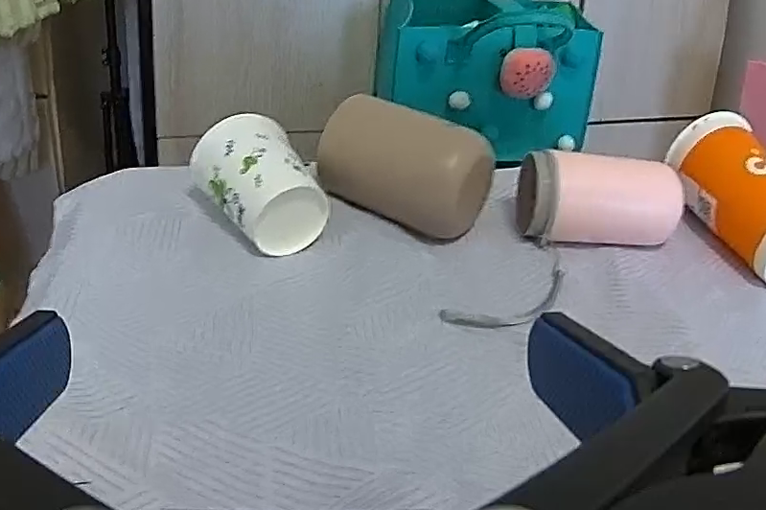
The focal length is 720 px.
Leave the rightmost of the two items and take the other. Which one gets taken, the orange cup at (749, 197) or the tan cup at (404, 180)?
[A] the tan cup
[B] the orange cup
[A]
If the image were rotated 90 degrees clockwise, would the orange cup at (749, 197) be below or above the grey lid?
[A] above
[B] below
[B]
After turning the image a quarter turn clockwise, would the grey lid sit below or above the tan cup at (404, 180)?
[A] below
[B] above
[A]
